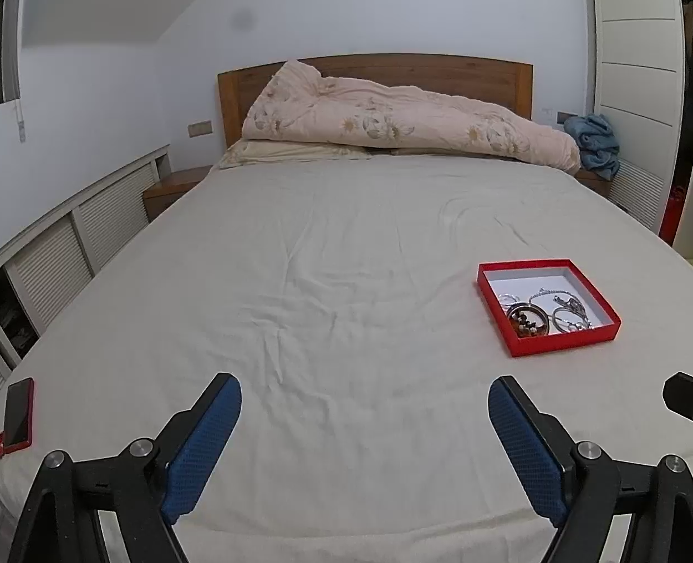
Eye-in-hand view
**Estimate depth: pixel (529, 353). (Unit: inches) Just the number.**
17.2

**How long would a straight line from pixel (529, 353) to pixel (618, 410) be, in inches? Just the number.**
6.5

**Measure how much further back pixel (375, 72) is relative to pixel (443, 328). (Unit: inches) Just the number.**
43.9

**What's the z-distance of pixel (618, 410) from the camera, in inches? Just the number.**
12.8

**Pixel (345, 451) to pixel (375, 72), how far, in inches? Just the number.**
73.0

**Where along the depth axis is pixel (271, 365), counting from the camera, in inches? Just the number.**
18.6

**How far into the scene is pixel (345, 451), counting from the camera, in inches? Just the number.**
13.8

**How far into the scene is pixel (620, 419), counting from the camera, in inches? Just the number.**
12.3

